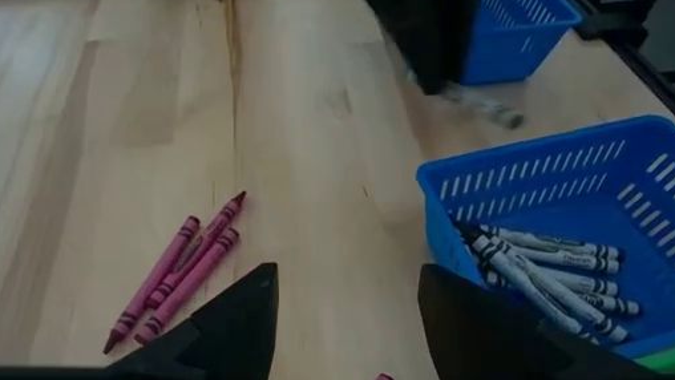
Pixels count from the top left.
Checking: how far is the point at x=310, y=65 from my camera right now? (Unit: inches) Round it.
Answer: Around 15 inches.
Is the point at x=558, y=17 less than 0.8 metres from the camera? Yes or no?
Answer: Yes.
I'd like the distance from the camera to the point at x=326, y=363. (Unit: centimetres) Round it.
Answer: Around 22 centimetres.
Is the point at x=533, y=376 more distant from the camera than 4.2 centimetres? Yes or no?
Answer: Yes.
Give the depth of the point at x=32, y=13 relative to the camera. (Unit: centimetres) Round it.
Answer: Around 43 centimetres.
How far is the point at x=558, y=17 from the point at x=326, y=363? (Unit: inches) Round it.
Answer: Around 12 inches.
